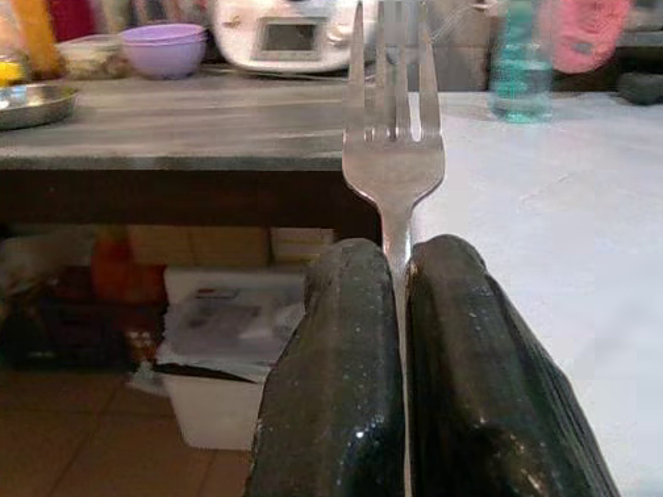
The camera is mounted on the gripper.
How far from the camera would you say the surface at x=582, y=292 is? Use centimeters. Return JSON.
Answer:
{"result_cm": 28.3}
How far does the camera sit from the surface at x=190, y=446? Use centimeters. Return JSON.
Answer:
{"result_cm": 107.0}
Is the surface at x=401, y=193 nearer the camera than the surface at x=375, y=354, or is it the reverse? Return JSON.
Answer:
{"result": "surface at x=375, y=354"}
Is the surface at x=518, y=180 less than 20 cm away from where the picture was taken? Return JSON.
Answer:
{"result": false}
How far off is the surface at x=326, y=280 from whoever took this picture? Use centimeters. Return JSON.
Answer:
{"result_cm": 8.2}
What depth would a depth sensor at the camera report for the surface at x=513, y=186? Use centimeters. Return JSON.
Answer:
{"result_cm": 43.2}
